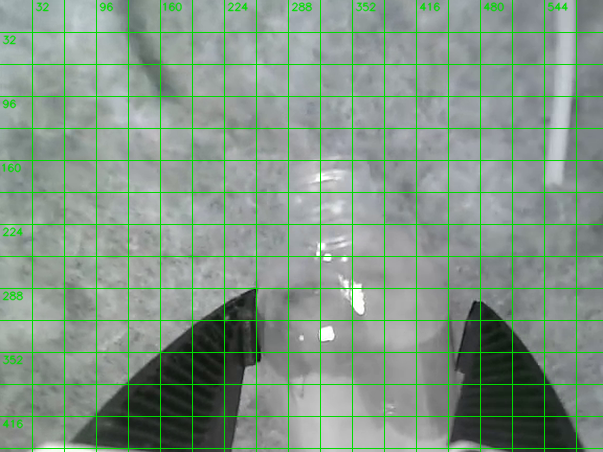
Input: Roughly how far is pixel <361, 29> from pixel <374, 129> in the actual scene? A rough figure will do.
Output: I get 2 cm.
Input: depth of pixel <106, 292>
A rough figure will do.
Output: That's 13 cm.
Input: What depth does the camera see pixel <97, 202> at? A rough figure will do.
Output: 12 cm or so.
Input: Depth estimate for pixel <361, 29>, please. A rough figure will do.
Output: Its depth is about 10 cm.
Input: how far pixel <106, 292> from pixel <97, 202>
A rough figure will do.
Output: I'd say 3 cm.
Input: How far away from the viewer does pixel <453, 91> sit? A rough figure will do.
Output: It's 11 cm away.
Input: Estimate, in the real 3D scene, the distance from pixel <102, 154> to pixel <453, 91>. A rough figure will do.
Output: About 8 cm apart.
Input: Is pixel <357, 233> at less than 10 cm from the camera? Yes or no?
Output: no
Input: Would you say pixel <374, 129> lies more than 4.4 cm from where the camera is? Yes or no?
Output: yes
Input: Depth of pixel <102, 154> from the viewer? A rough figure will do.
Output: About 11 cm.
